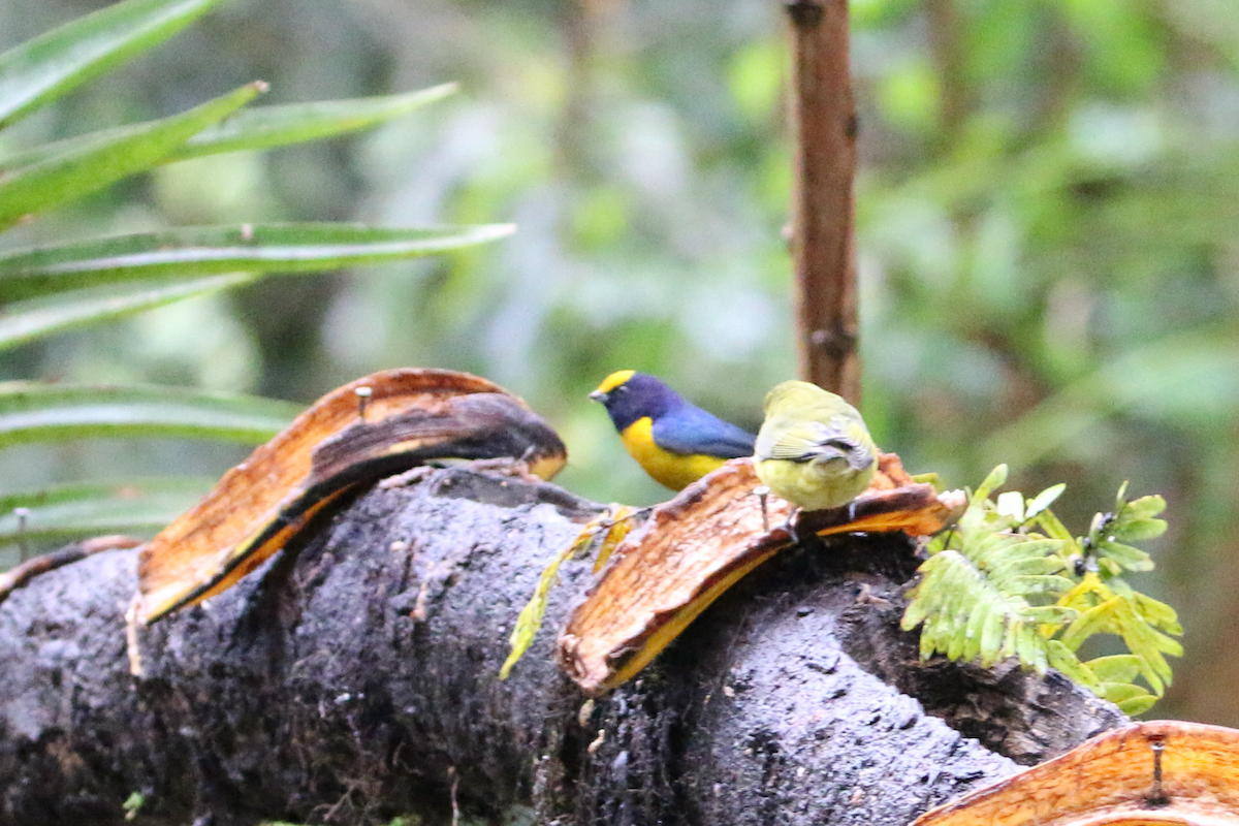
1. open gripper how much for the blue-backed bird at [668, 430]? Round it.
About 4cm, judging by the image.
2. What's the range from the camera to the blue-backed bird at [668, 430]? Round it.
Roughly 95cm.
